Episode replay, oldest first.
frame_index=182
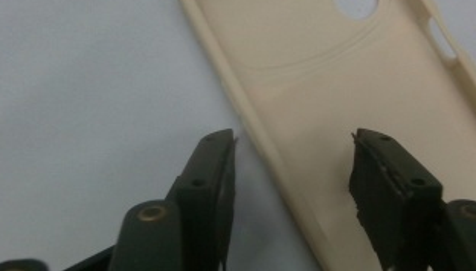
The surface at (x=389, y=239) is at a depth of 7.0 cm.
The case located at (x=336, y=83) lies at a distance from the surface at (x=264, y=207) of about 5.1 cm.
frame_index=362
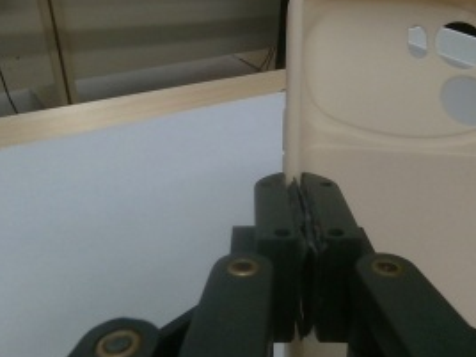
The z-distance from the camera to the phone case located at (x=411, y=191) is 11.1 cm.
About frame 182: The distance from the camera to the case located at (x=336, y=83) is 11.9 cm.
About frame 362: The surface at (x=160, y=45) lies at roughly 156.0 cm from the camera.
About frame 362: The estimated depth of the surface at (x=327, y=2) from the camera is 13.5 cm.
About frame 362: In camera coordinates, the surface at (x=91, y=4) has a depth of 133.4 cm.
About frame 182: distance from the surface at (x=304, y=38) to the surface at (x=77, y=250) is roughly 10.4 cm
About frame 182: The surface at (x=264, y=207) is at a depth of 10.9 cm.
